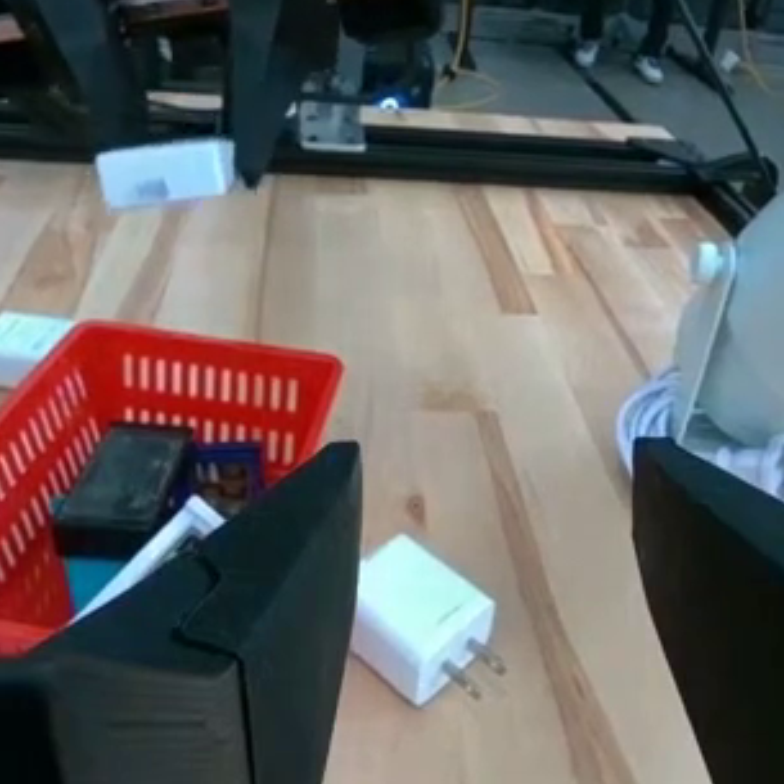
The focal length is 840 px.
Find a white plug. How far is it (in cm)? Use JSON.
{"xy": [425, 615], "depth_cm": 28.0}
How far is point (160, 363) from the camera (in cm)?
35.2
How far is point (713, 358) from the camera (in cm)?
35.1
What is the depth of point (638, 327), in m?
0.512
